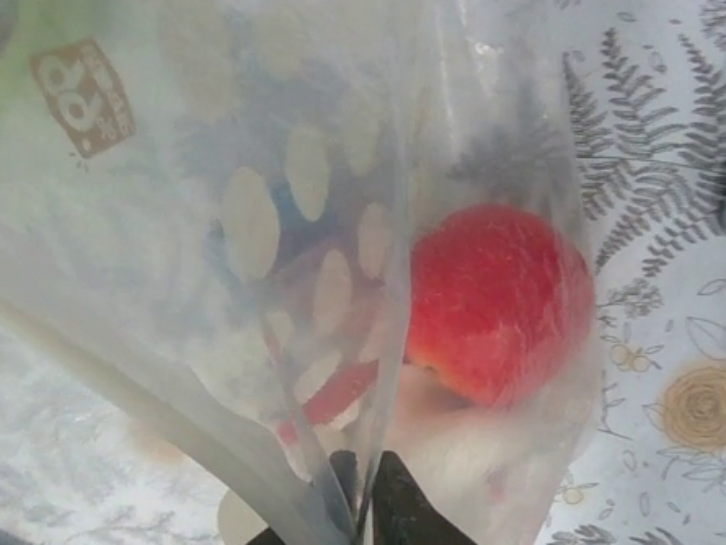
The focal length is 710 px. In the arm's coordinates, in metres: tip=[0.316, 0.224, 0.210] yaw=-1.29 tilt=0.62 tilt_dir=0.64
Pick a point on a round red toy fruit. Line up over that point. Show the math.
Round red toy fruit: at (501, 278)
Going straight down, the gripper lands at: (456, 319)
Offset right in the image ≈ 0.017 m
Offset up in the image ≈ 0.015 m
Image right, in the arm's axes = (cos(yaw), sin(yaw)) = (cos(-1.29), sin(-1.29)) = (0.277, -0.961)
Image up, in the arm's axes = (-sin(yaw), cos(yaw)) = (0.961, 0.277)
Move = offset right × image right + offset up × image up = 0.017 × (0.277, -0.961) + 0.015 × (0.961, 0.277) = (0.019, -0.012) m
Target = tip + move = (0.316, 0.224) + (0.019, -0.012) = (0.335, 0.212) m
Length of the move = √(0.019² + (-0.012)²) = 0.022 m
Lined up before moving (within 0.02 m)? 0.022 ≥ 0.02, so no
